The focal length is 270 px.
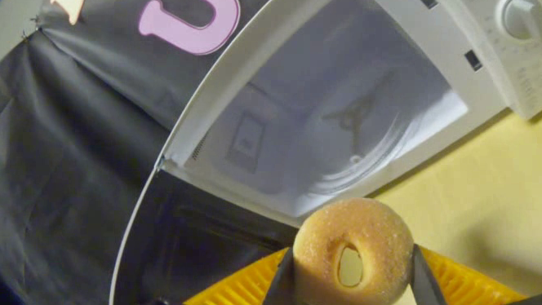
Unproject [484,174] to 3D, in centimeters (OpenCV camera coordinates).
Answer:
(21.5, 2.8, 20.0)

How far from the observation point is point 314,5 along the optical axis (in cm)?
16.0

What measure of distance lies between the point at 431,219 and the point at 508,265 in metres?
0.109

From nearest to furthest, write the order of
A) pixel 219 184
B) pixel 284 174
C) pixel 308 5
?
pixel 308 5, pixel 219 184, pixel 284 174

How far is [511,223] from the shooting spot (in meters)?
0.150

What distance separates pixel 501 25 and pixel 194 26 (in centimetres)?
68.2

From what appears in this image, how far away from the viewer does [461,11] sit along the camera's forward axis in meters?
0.118

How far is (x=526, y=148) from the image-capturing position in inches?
6.41

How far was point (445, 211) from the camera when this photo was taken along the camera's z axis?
22.4 centimetres

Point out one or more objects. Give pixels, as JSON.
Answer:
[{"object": "sugared ring doughnut", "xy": [353, 256]}]

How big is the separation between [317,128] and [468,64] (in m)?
0.291

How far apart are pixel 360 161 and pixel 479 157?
149 mm

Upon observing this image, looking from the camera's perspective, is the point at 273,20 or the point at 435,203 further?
the point at 435,203

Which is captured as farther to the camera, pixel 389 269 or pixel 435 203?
pixel 435 203

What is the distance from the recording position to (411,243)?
0.392 ft

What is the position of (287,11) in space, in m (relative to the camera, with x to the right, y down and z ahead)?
(0.005, -0.117, 0.166)

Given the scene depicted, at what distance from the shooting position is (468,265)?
0.169m

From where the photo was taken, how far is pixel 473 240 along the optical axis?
17.9cm
